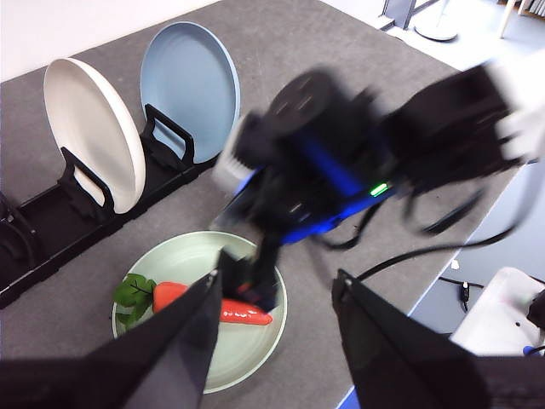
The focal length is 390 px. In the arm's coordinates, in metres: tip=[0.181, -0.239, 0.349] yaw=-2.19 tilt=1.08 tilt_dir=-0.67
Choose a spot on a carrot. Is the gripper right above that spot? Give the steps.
Carrot: pixel (235, 311)
Spot straight below the gripper: below the image
Error right in the image ~ -0.028 m
Error up in the image ~ 0.142 m
Image right, in the arm's axes = (cos(yaw), sin(yaw)) = (cos(-2.19), sin(-2.19)) = (-0.580, -0.814)
Image up, in the arm's axes = (-sin(yaw), cos(yaw)) = (0.814, -0.580)
Move = error right * image right + error up * image up = -0.028 * (-0.580, -0.814) + 0.142 * (0.814, -0.580) = (0.132, -0.060) m
Target = tip + move = (0.181, -0.239) + (0.132, -0.060) = (0.313, -0.299) m
Length of the move = sqrt(0.132**2 + (-0.060)**2) = 0.145 m
Lined up (within 0.02 m)? 0.145 >= 0.02, so no
